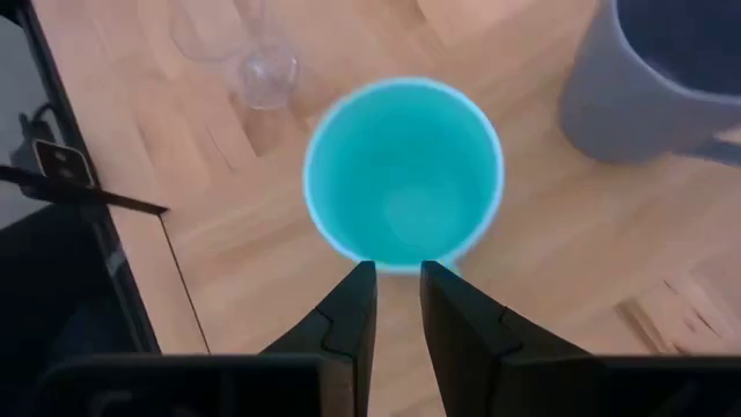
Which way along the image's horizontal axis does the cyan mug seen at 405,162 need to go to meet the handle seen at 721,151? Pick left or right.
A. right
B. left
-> A
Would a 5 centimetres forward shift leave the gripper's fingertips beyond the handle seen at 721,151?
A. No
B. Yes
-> A
